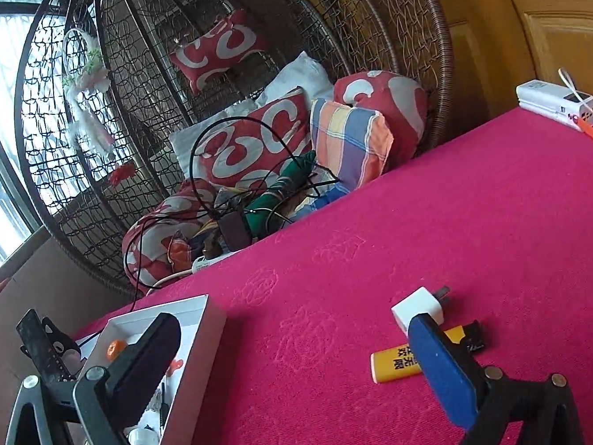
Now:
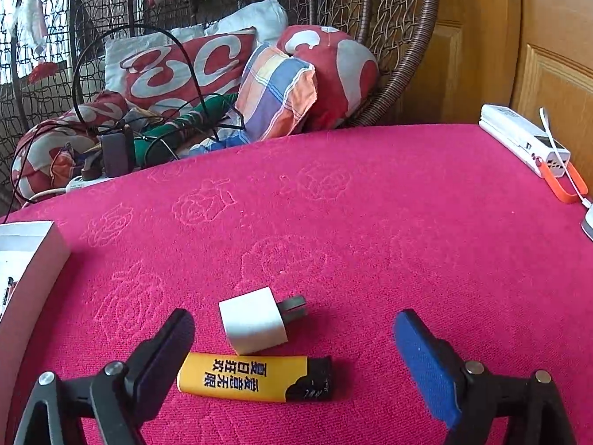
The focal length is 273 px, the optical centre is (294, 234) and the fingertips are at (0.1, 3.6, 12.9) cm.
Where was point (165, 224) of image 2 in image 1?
[312, 273]
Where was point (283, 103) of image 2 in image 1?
[366, 150]
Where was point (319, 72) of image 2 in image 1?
[385, 115]
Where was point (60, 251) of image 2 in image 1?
[220, 318]
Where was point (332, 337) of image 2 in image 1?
[471, 309]
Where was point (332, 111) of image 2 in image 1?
[407, 144]
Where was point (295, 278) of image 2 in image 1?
[434, 278]
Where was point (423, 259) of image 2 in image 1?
[517, 236]
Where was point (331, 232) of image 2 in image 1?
[447, 238]
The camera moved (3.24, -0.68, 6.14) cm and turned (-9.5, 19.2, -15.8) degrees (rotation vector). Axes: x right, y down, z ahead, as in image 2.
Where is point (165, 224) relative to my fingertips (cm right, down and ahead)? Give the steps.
Same point in image 1: (312, 273)
Lens distortion: too large to triangulate
Depth ≈ 22.3 cm
Right of the camera ≈ -11.4 cm
Down from the camera ≈ -0.9 cm
From the fingertips = (right, down, depth) − fingertips = (-11.4, -0.9, 22.3) − (0.1, 3.6, 12.9) = (-11.5, -4.5, 9.4) cm
Between the fingers? no
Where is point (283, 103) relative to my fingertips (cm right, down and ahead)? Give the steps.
Same point in image 1: (366, 150)
Lens distortion: too large to triangulate
Depth ≈ 30.8 cm
Right of the camera ≈ -1.3 cm
Down from the camera ≈ -16.1 cm
From the fingertips = (right, down, depth) − fingertips = (-1.3, -16.1, 30.8) − (0.1, 3.6, 12.9) = (-1.4, -19.7, 17.9) cm
Between the fingers? no
